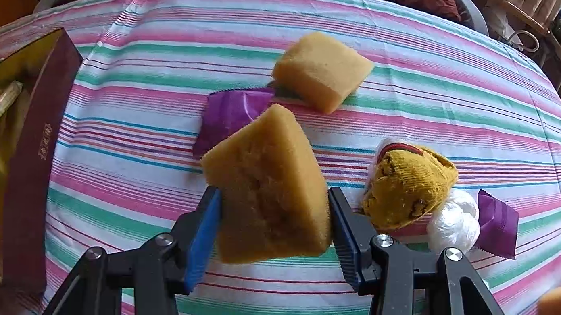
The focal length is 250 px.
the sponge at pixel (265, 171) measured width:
4.8 cm.
